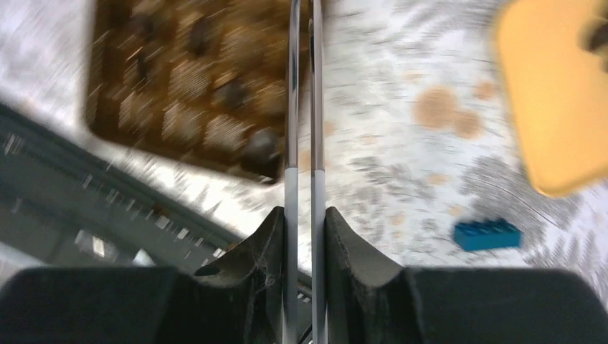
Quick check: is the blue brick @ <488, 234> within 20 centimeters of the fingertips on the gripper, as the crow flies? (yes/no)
No

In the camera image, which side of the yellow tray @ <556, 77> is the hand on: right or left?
left

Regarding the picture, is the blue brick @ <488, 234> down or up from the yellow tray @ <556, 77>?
down

